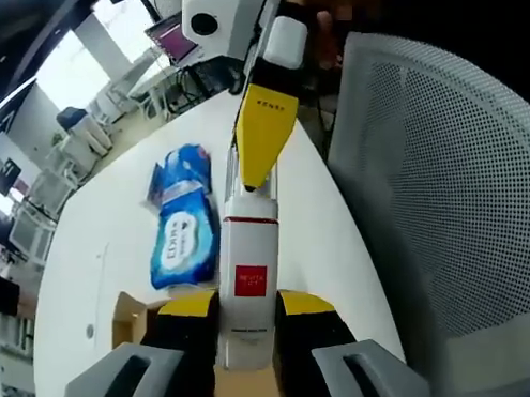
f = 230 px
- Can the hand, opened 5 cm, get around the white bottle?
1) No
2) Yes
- 2
